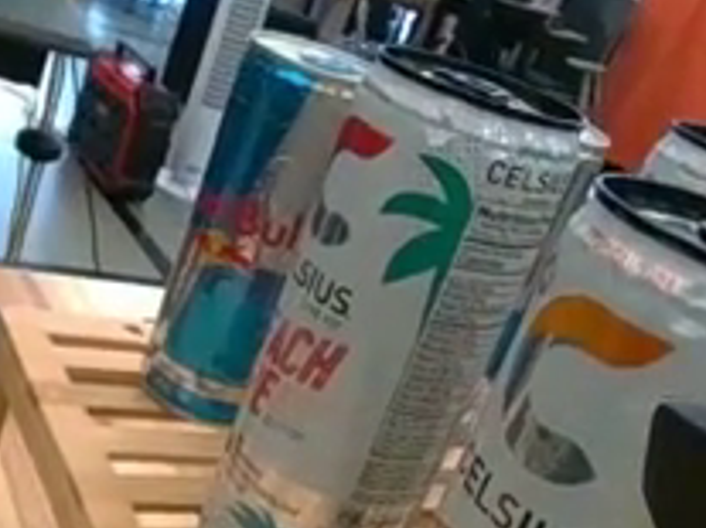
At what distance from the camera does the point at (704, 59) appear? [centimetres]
472.2

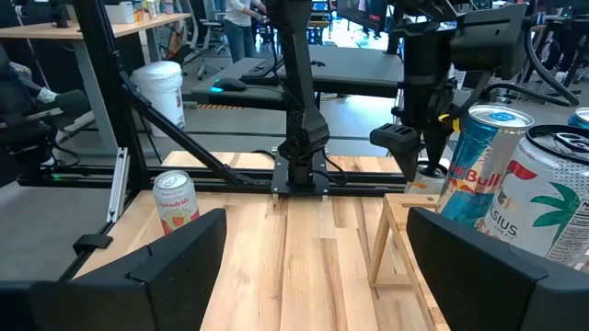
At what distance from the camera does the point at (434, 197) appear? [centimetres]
38.8

